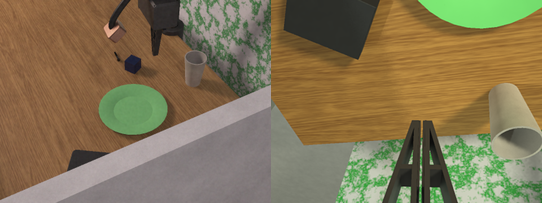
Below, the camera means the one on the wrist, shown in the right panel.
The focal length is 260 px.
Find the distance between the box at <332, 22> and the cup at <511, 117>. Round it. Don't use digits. twenty-five centimetres
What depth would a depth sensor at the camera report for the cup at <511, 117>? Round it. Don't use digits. thirty-two centimetres
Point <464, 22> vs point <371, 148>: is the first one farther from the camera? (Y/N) N
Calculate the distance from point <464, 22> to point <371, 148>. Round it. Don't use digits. fifty-three centimetres
